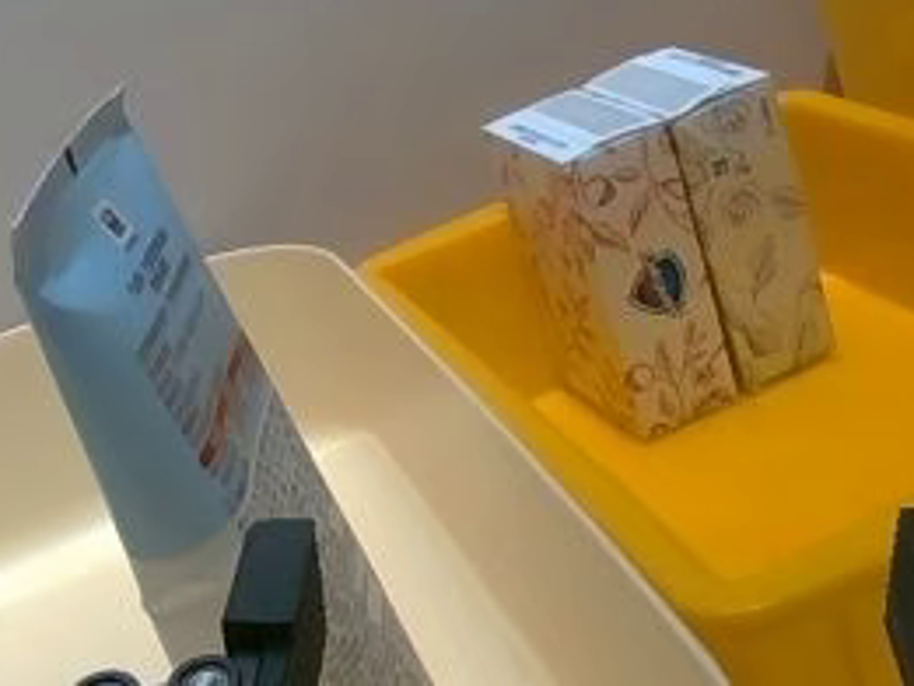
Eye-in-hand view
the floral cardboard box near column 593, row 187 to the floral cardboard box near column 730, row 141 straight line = 4.5cm.
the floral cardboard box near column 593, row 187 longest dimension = 11.0cm.
